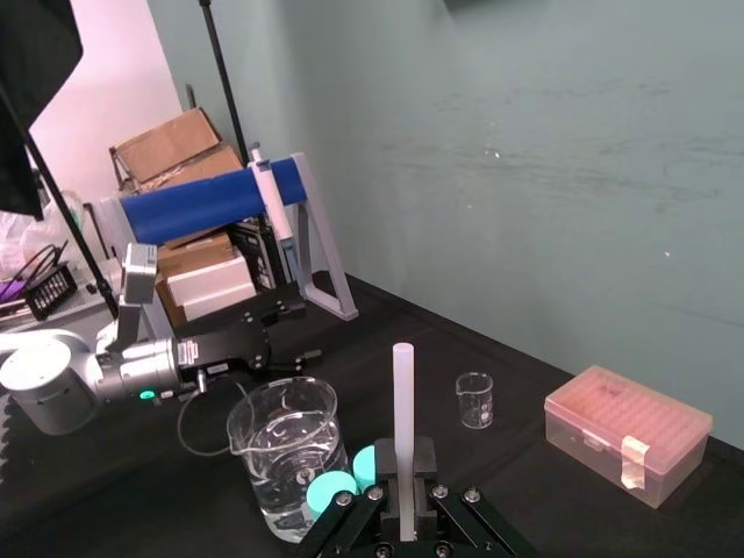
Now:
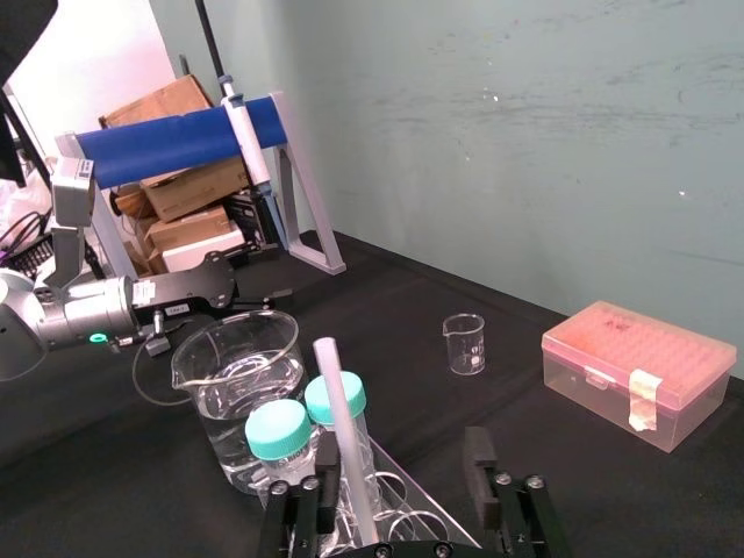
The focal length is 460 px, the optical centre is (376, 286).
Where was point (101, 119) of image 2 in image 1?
[112, 149]
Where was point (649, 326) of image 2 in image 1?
[638, 392]
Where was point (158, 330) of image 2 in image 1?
[203, 389]
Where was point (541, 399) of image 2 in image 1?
[543, 454]
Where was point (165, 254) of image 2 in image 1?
[170, 280]
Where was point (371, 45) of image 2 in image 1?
[379, 96]
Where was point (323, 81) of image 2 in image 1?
[331, 123]
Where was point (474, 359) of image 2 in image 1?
[484, 415]
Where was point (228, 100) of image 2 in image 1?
[256, 164]
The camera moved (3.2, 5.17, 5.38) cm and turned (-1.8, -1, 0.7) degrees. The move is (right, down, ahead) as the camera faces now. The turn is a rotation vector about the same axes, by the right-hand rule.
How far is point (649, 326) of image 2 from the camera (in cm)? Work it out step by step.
Same point in image 1: (638, 392)
Lens distortion: small
Corrected for the turn = (638, 392) rotated by (1.8, 1, -0.7) degrees = (648, 375)
Disparity in y = 375 - 326 = 49 px
Pixels from centre = 375 - 286 = 89 px
Depth = (focal length × move down - pixels from centre × move ahead) / disparity = (460 × 5.17 - 89 × 5.38) / 49 = (2378.2 - 478.82) / 49 = 1899.38 / 49 = 38.8 cm
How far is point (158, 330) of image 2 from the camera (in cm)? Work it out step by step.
Same point in image 1: (203, 389)
Lens distortion: small
Corrected for the turn = (203, 389) rotated by (1.8, 1, -0.7) degrees = (214, 375)
Disparity in x = 214 - 158 = 56 px
Pixels from centre = 214 - 376 = -162 px
Depth = (focal length × move right - pixels from centre × move ahead) / disparity = (460 × 3.2 - (-162) × 5.38) / 56 = (1472 - (-871.56)) / 56 = 2343.56 / 56 = 41.8 cm
